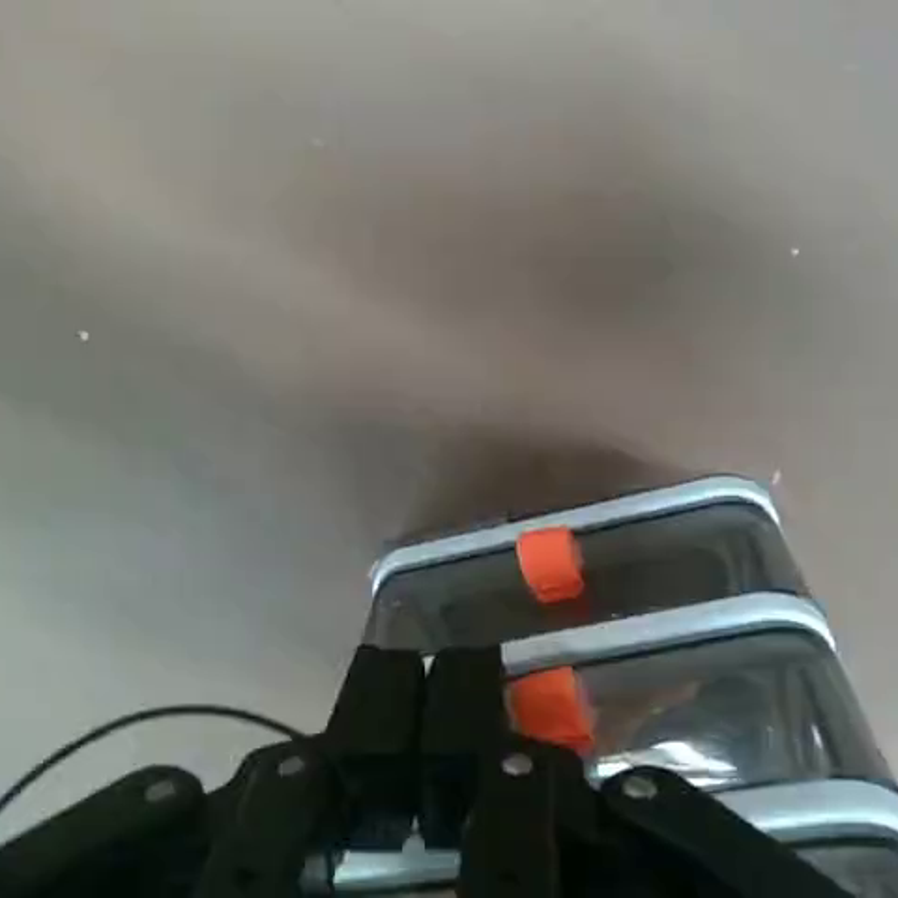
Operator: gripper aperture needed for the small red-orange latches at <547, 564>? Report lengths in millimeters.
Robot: 16mm
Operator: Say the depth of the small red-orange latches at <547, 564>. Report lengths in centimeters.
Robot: 19.7cm
